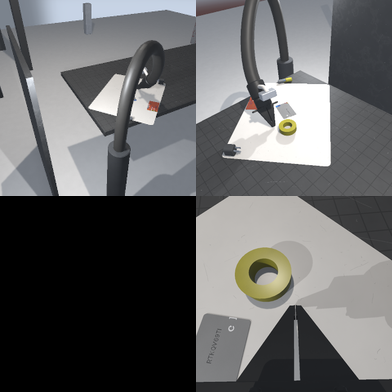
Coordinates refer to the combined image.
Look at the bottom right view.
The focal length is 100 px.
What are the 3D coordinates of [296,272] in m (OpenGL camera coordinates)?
(0.003, 0.029, -0.133)

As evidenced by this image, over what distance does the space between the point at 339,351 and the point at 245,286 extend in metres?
0.12

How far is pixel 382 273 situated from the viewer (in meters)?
0.14

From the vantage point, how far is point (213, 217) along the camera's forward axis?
0.15m

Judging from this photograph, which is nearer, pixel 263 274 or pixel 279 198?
pixel 263 274

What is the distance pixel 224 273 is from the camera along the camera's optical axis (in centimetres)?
12.9

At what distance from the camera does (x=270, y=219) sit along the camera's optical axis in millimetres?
154

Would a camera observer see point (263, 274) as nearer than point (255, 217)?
Yes

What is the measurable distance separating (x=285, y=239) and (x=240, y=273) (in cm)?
8.0

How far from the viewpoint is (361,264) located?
0.14 metres

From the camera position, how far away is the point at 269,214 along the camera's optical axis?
15.6 centimetres

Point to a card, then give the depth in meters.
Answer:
(220, 348), 0.107 meters

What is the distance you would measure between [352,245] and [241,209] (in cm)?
17.7

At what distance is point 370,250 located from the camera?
0.476 ft

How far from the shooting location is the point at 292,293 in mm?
125

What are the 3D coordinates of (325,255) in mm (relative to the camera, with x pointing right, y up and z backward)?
(43, 53, -140)

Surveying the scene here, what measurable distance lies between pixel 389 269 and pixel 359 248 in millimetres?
49
